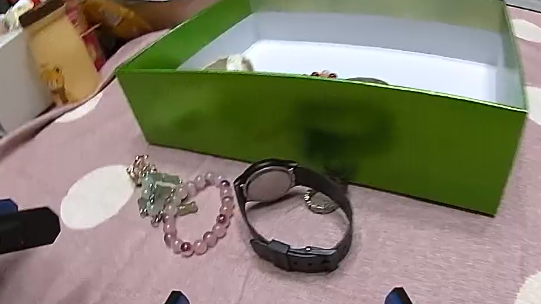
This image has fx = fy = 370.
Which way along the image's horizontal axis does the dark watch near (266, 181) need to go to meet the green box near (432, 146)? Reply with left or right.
Right.
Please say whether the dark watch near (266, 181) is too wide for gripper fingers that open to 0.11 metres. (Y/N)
N.
